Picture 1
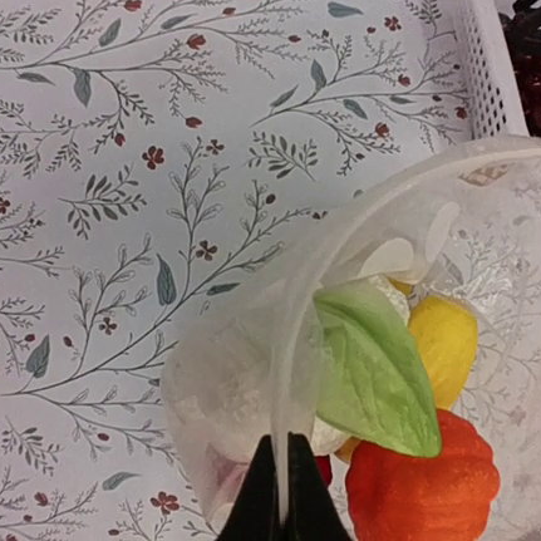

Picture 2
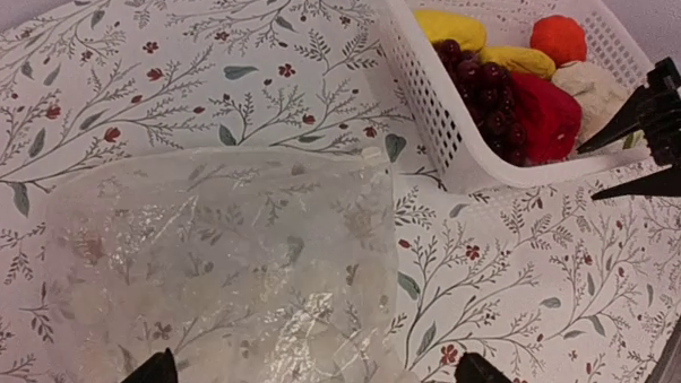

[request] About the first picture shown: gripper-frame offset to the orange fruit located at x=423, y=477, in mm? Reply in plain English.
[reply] Head 55 mm to the right, 62 mm down and 27 mm forward.
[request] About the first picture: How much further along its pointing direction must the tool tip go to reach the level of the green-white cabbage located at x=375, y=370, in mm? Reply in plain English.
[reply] 39 mm ahead.
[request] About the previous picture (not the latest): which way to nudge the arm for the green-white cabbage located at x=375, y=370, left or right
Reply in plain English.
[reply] right
